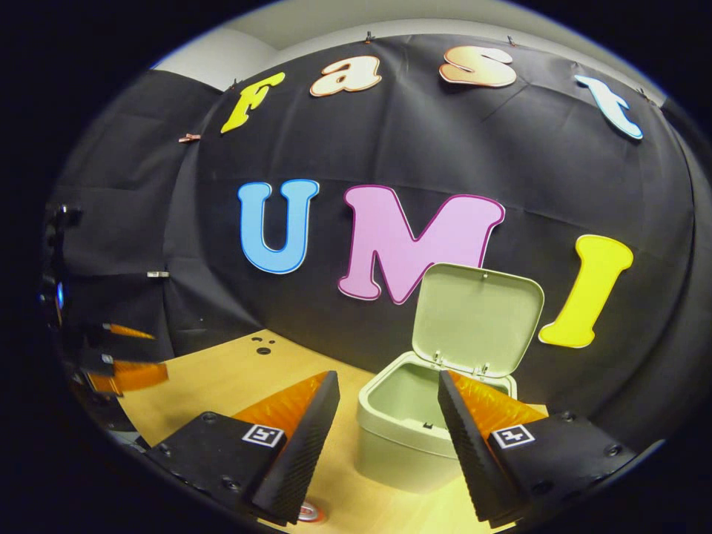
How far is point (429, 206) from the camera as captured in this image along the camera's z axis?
1.479ft

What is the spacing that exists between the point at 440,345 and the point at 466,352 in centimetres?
4.8

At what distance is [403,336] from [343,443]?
336mm

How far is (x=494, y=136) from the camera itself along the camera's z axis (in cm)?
35.2

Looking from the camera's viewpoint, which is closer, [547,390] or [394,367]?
[394,367]

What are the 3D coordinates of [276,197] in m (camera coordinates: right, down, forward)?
(-0.233, -0.223, 0.630)

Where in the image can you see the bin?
[404,437]

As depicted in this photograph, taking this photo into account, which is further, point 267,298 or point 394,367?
point 267,298

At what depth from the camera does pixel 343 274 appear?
591 millimetres

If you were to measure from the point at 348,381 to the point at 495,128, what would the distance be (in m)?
0.838

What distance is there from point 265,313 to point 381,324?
0.479 meters

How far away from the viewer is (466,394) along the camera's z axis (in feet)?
0.336

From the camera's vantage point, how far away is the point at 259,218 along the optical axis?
0.658 metres

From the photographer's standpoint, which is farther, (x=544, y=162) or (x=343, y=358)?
(x=343, y=358)

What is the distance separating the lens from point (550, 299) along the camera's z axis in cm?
36.1

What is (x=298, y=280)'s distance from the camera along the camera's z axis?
67.7cm

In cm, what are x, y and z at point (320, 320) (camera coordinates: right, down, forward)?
(-10.9, 18.1, 69.4)

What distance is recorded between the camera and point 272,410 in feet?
0.301
